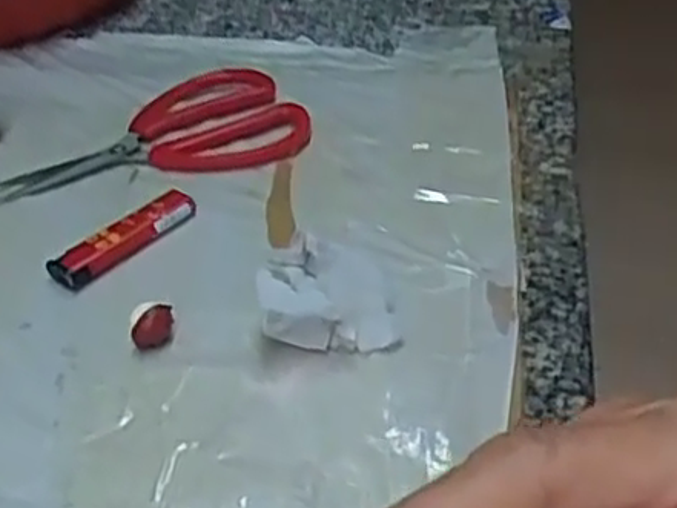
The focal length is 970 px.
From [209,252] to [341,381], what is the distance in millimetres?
106

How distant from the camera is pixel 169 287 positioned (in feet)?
1.407

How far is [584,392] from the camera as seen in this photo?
1.263ft

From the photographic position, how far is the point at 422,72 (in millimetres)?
601

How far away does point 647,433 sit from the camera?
0.574ft

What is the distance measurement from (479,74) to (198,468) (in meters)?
0.341

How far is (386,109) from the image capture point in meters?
0.550

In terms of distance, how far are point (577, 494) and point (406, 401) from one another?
204mm

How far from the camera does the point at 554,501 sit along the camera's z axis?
167 millimetres

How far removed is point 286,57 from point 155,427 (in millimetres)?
330

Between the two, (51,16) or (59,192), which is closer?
(59,192)

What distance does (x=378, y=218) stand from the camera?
0.463 meters

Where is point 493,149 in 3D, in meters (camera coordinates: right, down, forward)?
(0.082, -0.055, 0.518)

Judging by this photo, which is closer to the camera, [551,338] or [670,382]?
[551,338]

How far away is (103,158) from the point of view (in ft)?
1.706

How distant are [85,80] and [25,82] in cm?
4.0

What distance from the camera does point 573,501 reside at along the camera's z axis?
0.548ft

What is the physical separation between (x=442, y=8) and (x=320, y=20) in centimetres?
8.7

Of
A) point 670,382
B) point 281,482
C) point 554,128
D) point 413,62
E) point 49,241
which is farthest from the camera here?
point 670,382

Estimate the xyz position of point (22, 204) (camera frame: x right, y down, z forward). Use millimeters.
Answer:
(-161, -25, 494)

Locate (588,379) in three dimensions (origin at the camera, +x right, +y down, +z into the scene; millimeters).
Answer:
(101, 51, 390)

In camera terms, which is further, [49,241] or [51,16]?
[51,16]

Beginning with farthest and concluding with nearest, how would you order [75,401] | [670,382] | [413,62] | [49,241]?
[670,382] > [413,62] > [49,241] > [75,401]
